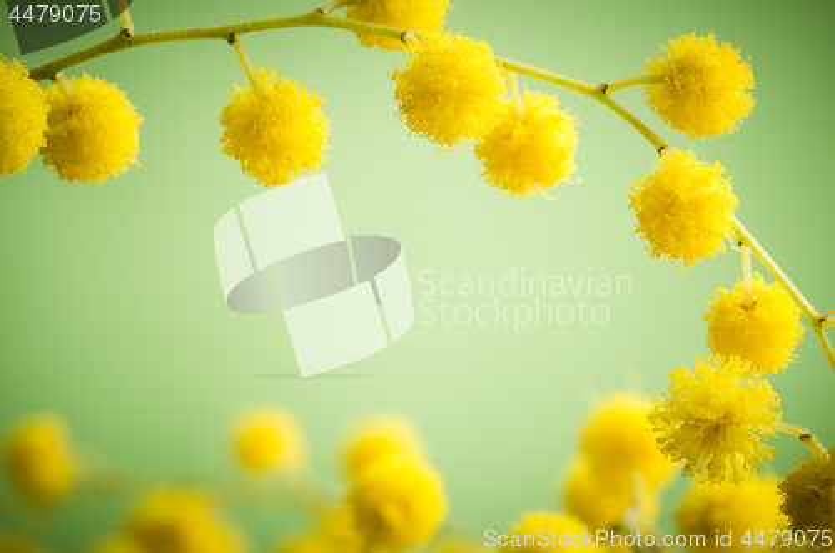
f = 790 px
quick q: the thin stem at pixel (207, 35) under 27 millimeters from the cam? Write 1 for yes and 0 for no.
0
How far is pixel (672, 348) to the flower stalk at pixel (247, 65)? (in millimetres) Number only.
55
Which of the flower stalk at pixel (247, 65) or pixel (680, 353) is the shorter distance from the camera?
flower stalk at pixel (247, 65)
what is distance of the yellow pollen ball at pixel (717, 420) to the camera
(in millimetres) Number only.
55
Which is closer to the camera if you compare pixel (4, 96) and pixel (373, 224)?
pixel (4, 96)
